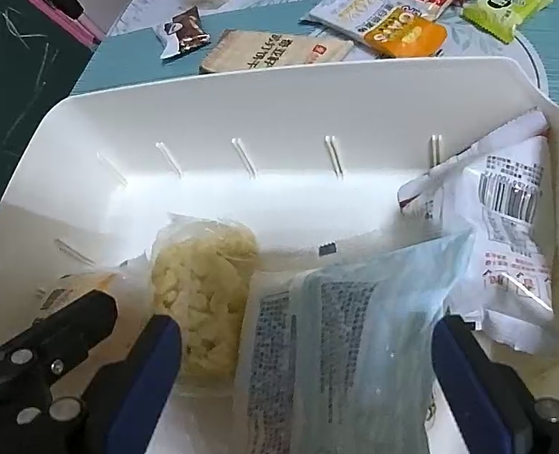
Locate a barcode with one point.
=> 513,214
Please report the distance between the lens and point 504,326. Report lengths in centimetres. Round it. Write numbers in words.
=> fifteen centimetres
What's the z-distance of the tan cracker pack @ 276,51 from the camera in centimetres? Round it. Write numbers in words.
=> thirty-three centimetres
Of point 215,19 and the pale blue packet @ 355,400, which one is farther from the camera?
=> point 215,19
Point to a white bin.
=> 233,99
